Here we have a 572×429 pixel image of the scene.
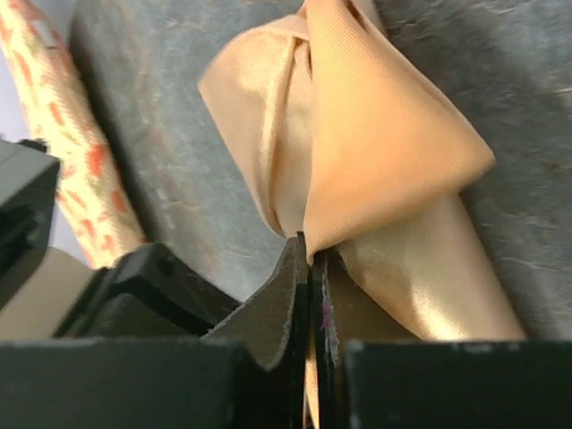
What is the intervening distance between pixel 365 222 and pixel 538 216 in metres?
0.047

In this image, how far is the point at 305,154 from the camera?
0.458 ft

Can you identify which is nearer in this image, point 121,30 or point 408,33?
point 408,33

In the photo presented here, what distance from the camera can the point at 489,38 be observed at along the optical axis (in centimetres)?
11.5

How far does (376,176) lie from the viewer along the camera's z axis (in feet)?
0.388

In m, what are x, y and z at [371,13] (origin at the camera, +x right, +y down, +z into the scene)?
(0.024, -0.057, 0.133)

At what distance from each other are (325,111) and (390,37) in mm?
37

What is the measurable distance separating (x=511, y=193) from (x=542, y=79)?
0.033 m

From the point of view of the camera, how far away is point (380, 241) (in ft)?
0.419

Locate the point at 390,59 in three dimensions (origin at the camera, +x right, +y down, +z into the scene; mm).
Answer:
(26, -39, 118)

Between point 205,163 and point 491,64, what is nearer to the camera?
point 491,64

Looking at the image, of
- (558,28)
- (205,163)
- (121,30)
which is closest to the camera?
(558,28)

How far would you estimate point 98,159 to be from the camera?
408 millimetres

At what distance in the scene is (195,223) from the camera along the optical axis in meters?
0.347

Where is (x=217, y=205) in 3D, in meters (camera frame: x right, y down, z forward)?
(-0.041, -0.006, 0.301)

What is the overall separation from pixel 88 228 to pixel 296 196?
1.269ft

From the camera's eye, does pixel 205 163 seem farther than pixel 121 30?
No

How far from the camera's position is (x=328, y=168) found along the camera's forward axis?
127 mm

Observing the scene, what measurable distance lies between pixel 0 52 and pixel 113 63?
1.108ft

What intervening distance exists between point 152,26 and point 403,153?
0.707 feet

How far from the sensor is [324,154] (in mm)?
127

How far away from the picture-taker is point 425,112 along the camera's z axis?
0.364 ft

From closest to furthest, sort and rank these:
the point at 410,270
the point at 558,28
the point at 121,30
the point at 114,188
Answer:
the point at 558,28 → the point at 410,270 → the point at 121,30 → the point at 114,188
